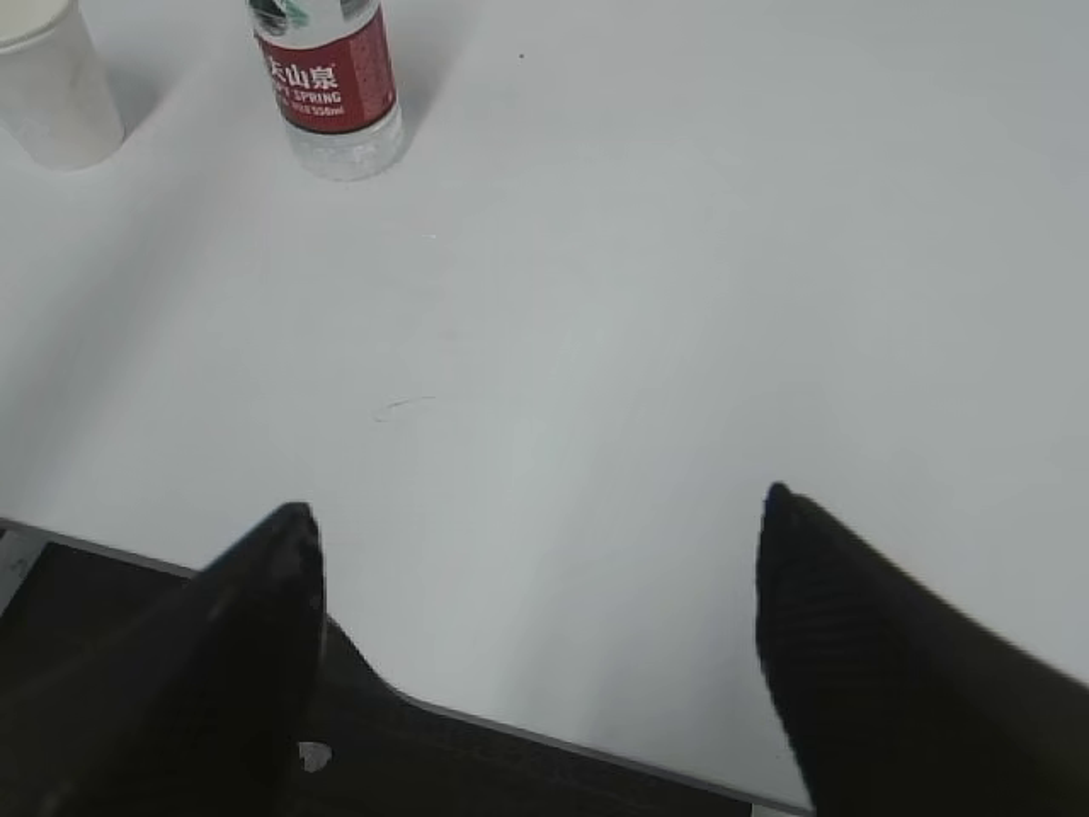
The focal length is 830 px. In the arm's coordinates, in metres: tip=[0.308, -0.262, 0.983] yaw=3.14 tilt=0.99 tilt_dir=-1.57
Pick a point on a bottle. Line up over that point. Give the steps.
Bottle: at (330, 84)
Where the gripper would land: (529, 766)
Error right in the image ~ -0.096 m
Error up in the image ~ 0.303 m
Image right, in the arm's axes = (cos(yaw), sin(yaw)) = (cos(3.14), sin(3.14)) = (-1.000, 0.002)
Image up, in the arm's axes = (-sin(yaw), cos(yaw)) = (-0.002, -1.000)
Move = error right * image right + error up * image up = -0.096 * (-1.000, 0.002) + 0.303 * (-0.002, -1.000) = (0.095, -0.303) m
Target = tip + move = (0.308, -0.262) + (0.095, -0.303) = (0.403, -0.565) m
Length of the move = sqrt(0.095**2 + (-0.303)**2) = 0.318 m
Lined up before moving (within 0.02 m)? 0.318 >= 0.02, so no
